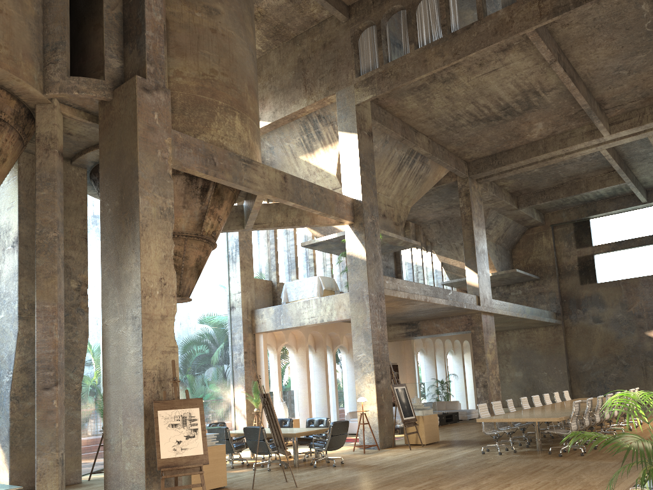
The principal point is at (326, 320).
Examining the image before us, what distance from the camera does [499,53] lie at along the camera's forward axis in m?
13.6

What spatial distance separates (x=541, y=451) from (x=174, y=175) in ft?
30.5

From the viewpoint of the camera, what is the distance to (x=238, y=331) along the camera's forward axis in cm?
1685

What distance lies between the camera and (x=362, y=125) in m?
14.7

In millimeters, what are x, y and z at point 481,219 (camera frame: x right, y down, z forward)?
(5779, -3781, 20855)

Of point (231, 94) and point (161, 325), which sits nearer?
point (161, 325)

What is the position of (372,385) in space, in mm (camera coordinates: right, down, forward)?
(1119, 1576, 13756)

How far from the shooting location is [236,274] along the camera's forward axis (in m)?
17.0

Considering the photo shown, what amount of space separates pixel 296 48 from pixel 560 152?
9.29 meters

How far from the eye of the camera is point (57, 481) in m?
8.29

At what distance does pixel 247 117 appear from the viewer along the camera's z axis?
11.9 metres

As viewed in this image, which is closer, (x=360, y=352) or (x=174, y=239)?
(x=174, y=239)

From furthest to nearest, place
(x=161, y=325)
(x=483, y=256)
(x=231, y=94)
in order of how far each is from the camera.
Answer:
(x=483, y=256) → (x=231, y=94) → (x=161, y=325)

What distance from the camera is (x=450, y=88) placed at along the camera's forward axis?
1512 cm

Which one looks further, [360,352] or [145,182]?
[360,352]

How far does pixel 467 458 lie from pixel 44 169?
9.16m

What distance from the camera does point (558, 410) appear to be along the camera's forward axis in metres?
12.2

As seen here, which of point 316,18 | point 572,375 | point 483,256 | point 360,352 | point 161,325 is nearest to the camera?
point 161,325

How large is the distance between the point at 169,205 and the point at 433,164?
1310 cm

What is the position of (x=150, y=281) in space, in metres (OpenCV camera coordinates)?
(-2.60, -0.59, 8.31)

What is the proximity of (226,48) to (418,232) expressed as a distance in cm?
1599

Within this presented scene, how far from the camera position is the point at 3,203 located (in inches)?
426

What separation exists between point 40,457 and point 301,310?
8643 mm
